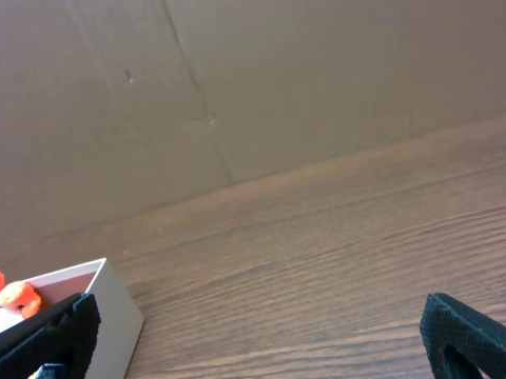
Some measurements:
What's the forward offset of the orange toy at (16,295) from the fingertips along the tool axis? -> Around 19.0 cm forward.
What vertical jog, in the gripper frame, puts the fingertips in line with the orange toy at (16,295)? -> It's 16.7 cm down in the gripper's frame.
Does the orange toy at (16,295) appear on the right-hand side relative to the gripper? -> no
